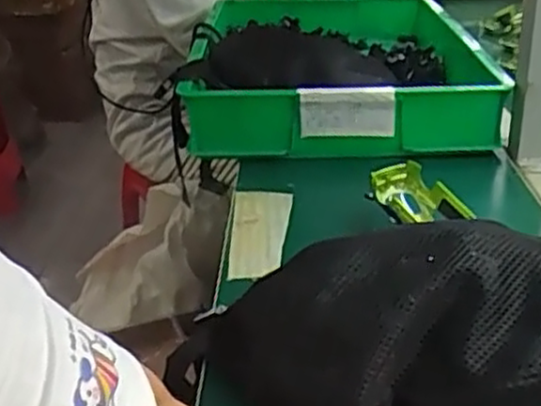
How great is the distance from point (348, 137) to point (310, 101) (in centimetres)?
6.1

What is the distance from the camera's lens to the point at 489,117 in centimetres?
76.6

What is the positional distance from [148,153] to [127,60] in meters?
0.182

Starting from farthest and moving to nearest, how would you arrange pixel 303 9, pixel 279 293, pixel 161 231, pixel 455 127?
pixel 161 231, pixel 303 9, pixel 455 127, pixel 279 293

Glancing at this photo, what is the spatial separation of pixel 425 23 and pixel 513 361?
0.779 m

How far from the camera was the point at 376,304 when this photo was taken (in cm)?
41.7

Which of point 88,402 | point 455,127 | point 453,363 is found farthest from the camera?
point 455,127

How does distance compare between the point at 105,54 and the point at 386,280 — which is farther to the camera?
the point at 105,54

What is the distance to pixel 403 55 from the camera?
3.371 feet

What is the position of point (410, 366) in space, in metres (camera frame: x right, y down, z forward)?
(0.079, 0.091, 0.403)

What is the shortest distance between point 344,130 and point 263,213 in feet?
0.504

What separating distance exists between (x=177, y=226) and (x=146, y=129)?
0.733ft

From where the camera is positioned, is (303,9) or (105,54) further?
(105,54)

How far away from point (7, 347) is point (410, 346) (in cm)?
22.4

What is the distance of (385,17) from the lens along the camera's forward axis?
1123 mm

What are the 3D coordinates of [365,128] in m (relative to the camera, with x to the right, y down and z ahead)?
(0.102, -0.080, 0.768)

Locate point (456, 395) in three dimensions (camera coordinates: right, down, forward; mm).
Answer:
(102, 105, 393)

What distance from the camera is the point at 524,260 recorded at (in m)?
0.432

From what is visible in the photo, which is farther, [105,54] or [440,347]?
[105,54]

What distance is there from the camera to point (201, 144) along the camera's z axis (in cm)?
79.9

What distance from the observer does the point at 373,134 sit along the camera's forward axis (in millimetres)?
772

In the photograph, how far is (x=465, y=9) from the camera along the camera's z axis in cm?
155.6

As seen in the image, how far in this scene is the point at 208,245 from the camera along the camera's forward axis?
52.41 inches
